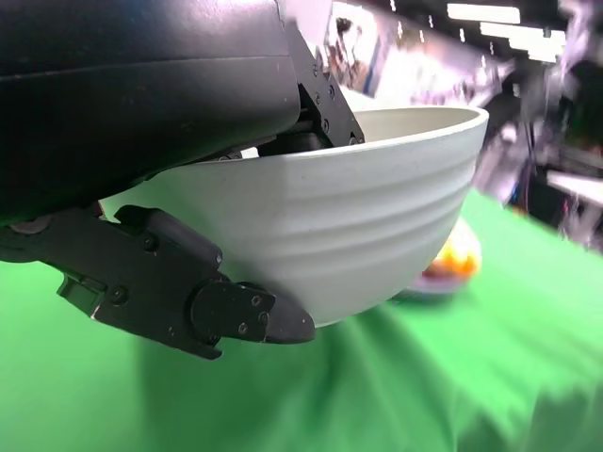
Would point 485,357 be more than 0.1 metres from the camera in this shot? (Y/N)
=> Y.
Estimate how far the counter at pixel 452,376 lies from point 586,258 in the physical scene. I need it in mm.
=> Approx. 499 millimetres.
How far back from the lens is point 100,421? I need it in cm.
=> Approx. 18.2 centimetres.
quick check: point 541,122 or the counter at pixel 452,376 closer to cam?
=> The counter at pixel 452,376.
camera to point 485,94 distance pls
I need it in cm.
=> Approx. 220.3 centimetres.
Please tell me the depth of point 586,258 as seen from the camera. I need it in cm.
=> Approx. 60.5 centimetres.
